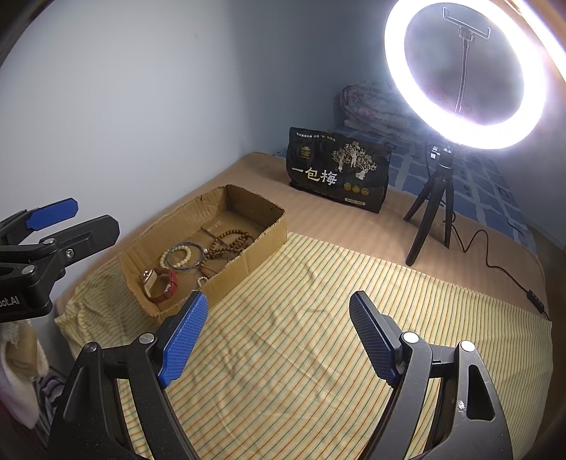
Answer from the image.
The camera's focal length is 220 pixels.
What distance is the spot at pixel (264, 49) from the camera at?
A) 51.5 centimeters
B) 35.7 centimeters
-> A
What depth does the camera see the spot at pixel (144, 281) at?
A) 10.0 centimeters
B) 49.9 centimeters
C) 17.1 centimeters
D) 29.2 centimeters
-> D
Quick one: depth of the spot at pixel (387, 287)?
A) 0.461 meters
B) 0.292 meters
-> B
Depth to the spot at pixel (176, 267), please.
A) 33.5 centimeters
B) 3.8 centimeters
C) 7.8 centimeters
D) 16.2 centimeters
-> A
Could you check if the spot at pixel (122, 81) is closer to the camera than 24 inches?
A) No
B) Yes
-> B
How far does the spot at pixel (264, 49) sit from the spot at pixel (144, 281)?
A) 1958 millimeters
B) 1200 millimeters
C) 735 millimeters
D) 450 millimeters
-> C
